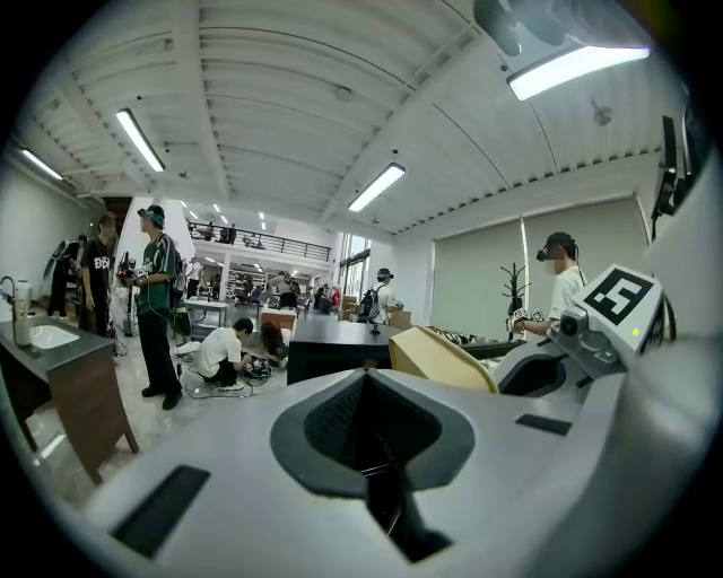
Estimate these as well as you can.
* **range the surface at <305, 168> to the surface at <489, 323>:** 3.50 meters
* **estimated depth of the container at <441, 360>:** 0.16 meters
